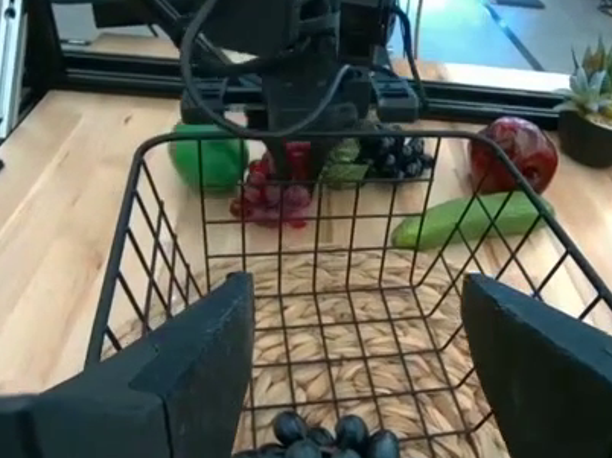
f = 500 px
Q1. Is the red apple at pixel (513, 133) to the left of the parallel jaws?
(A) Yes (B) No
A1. B

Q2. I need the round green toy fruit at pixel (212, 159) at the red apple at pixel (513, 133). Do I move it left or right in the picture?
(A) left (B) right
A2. B

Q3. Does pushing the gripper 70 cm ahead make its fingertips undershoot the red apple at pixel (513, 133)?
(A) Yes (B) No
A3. B

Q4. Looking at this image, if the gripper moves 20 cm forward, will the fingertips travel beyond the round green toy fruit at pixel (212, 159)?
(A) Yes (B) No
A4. B

